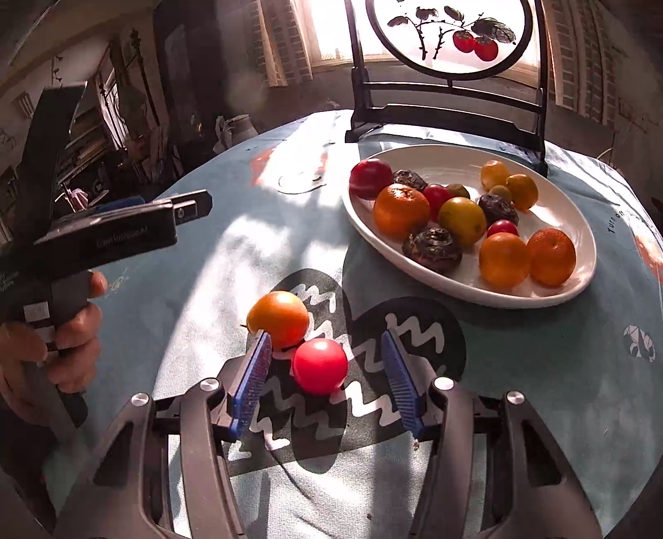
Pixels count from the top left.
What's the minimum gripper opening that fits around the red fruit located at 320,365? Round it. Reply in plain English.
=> A grasp on the red fruit located at 320,365 requires a jaw opening of about 3 cm.
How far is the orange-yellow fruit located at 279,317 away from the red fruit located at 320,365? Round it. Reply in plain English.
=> The distance of the orange-yellow fruit located at 279,317 from the red fruit located at 320,365 is about 4 cm.
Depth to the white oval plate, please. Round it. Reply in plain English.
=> Looking through the camera, the white oval plate is about 28 cm away.
